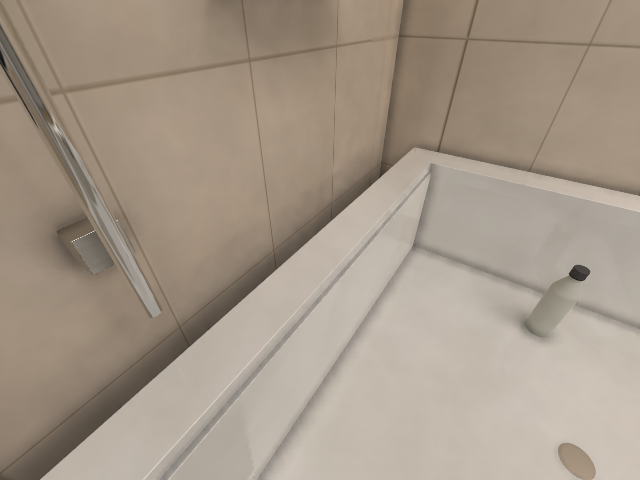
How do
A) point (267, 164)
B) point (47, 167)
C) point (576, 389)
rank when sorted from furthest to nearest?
point (576, 389)
point (267, 164)
point (47, 167)

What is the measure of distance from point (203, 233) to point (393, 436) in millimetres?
636

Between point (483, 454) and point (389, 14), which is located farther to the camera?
point (389, 14)

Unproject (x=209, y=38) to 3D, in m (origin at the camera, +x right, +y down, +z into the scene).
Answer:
(-0.171, -0.312, 0.454)

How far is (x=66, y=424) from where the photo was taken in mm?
480

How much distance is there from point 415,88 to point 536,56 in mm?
346

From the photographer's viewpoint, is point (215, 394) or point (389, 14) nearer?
point (215, 394)

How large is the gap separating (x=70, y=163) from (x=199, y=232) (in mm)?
295

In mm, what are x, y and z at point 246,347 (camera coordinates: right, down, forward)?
(-117, 171, 467)

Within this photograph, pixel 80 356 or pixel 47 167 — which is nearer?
pixel 47 167

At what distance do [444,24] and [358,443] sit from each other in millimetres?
1194

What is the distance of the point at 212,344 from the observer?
0.471 meters

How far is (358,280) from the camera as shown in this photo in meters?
0.747

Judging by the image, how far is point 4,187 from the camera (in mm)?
322

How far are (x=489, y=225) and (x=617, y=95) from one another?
18.02 inches

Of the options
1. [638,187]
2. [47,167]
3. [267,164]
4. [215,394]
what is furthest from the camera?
[638,187]

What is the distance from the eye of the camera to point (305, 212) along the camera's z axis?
0.880 m

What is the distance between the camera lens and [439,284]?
107.3 centimetres

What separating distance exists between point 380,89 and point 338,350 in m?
0.866

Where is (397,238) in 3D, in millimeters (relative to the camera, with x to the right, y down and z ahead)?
(252, -5, 954)

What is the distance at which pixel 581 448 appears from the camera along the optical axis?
2.213 ft

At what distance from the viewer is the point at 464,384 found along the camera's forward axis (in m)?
0.789

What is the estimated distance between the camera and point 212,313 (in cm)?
68.7
